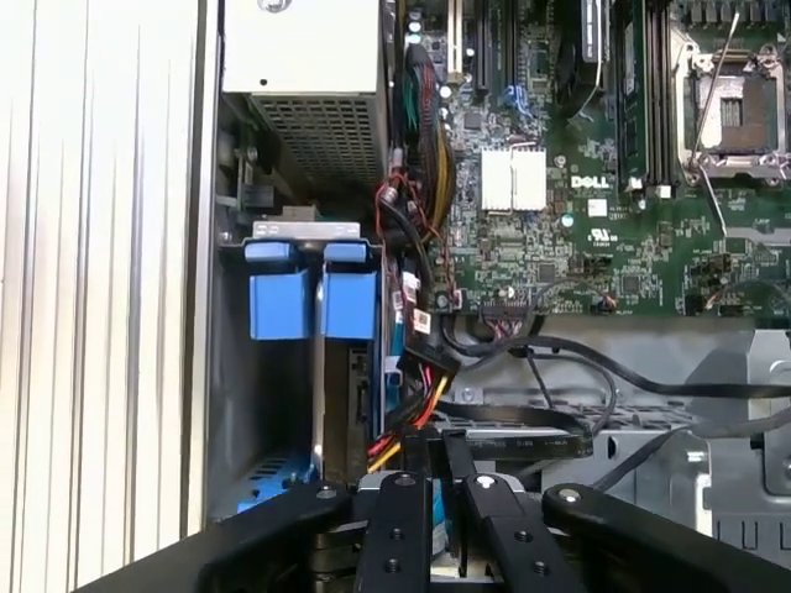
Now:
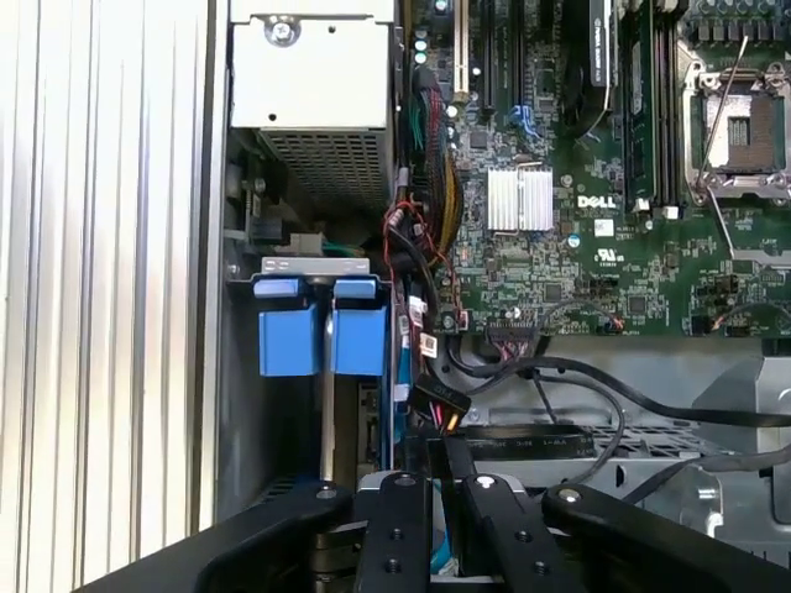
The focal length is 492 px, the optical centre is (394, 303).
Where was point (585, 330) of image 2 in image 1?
[578, 309]
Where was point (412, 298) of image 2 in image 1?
[405, 274]
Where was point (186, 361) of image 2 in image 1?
[181, 341]
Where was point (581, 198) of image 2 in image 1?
[574, 178]
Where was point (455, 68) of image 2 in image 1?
[449, 48]
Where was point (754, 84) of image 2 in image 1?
[747, 65]
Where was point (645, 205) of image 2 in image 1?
[638, 184]
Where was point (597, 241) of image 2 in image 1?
[591, 221]
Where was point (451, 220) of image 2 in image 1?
[444, 195]
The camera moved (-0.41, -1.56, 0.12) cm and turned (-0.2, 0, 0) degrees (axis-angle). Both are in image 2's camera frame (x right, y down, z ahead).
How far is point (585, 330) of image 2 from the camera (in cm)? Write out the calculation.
Same point in image 1: (578, 309)
Lens distortion: small
Without the rotation = (578, 309) rotated by (0.2, 0, 0) degrees = (578, 307)
Parallax in y = 307 - 330 = -23 px
Pixels from centre = 307 - 303 = 4 px
Depth = (focal length * move down - pixels from centre * move ahead) / parallax = (492 * (-1.56) - 4 * 0.12) / (-23) = (-767.52 - 0.48) / (-23) = -768 / (-23) = 33.4 cm
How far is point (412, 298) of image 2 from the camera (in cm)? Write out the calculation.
Same point in image 1: (405, 274)
Lens distortion: small
Without the rotation = (405, 274) rotated by (0.2, 0, 0) degrees = (405, 272)
Parallax in y = 272 - 298 = -26 px
Pixels from centre = 272 - 303 = -31 px
Depth = (focal length * move down - pixels from centre * move ahead) / parallax = (492 * (-1.56) - (-31) * 0.12) / (-26) = (-767.52 - (-3.72)) / (-26) = -763.8 / (-26) = 29.4 cm
